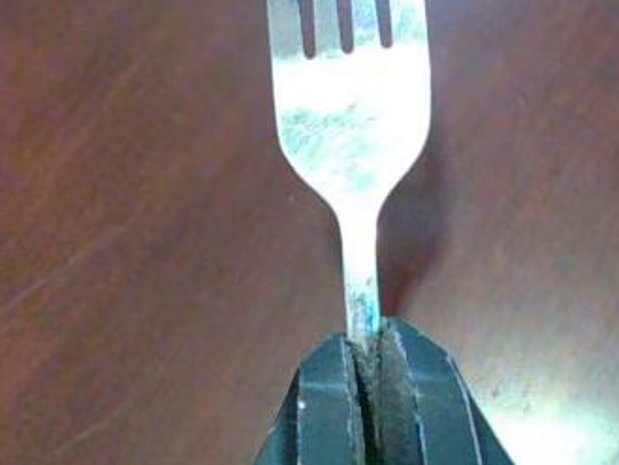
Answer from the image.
Q: Find the distance between the fork seen at [347, 87] and the spot at pixel [222, 428]. Use centimetres. Reply in plain English.
A: roughly 7 centimetres
Q: Can you measure the spot at pixel [198, 343] to the spot at pixel [499, 288]? Use centimetres. Reply in plain English.
A: My estimate is 6 centimetres.
Q: how far away is the fork seen at [347, 87] from the camera in this shot
Use centimetres. Reply in plain English.
A: The depth is 12 centimetres.
Q: How far does the camera sit from the spot at pixel [140, 157]? Use centimetres. Reply in plain English.
A: About 17 centimetres from the camera.
